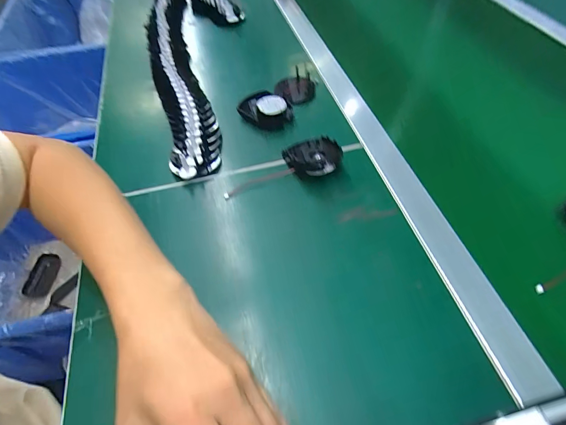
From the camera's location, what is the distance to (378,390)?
1.144ft

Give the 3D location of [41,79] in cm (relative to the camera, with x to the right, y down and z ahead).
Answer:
(-65.9, -36.2, 94.8)

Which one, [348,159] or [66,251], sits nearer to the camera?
[348,159]

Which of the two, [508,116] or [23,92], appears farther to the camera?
[508,116]

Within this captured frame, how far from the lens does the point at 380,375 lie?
0.353 m

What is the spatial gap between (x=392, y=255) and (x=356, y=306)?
67mm

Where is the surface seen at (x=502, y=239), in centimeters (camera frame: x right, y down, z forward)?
(96.1, 12.0, 152.4)

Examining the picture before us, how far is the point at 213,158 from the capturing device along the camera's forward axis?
17.31 inches

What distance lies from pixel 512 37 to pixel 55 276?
4.605ft

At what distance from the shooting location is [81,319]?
32.0 cm

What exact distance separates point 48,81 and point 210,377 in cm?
106.6

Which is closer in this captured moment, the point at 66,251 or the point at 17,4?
the point at 66,251

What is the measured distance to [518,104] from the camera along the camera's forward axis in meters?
1.233

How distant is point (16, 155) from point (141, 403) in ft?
0.743

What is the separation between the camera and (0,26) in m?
1.007

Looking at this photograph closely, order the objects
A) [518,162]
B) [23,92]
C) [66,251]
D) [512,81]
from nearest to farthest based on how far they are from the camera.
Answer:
[66,251]
[23,92]
[512,81]
[518,162]

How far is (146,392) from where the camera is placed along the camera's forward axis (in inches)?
7.60

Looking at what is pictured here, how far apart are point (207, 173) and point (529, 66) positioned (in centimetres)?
119.7

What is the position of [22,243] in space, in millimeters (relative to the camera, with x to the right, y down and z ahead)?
(-622, 75, 832)

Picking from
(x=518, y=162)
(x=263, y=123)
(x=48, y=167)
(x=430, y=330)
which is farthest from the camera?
(x=518, y=162)

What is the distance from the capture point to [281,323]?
1.216 ft

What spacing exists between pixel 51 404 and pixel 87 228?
241 millimetres

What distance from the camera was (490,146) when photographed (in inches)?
54.15
